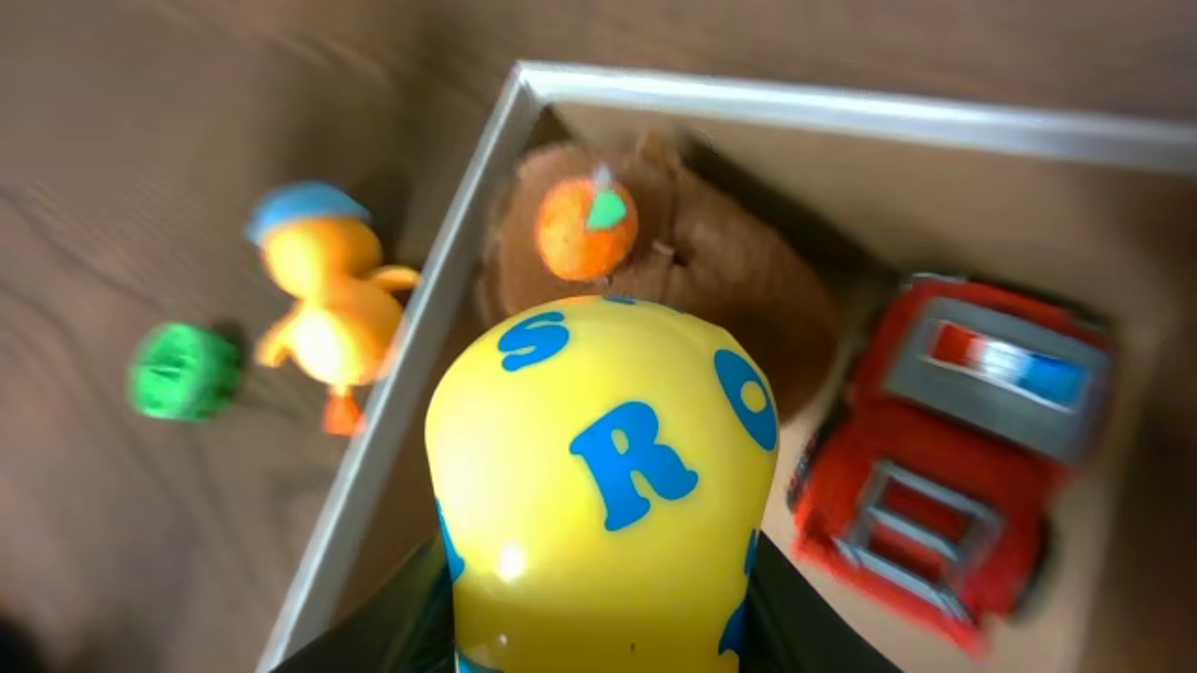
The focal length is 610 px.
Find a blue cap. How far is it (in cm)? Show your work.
Position in the image: (305, 199)
Opposite edges: (254, 218), (351, 198)
Size in pixels = √((351 - 254)² + (218 - 198)²) = 99 px
True size ≈ 4.5 cm
Distance from the camera = focal length · true size / size in pixels = 610 · 4.5 / 99 = 27.7 cm
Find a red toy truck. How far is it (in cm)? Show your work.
Position in the image: (954, 440)
Opposite edges: (875, 596), (1040, 299)
Size in pixels = √((1040 - 875)² + (596 - 299)²) = 340 px
True size ≈ 9.4 cm
Distance from the camera = focal length · true size / size in pixels = 610 · 9.4 / 340 = 16.9 cm
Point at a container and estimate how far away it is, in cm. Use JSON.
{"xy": [1033, 197], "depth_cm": 14.1}
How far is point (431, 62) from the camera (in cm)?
34.1
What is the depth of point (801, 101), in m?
0.143
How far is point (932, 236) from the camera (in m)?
0.177
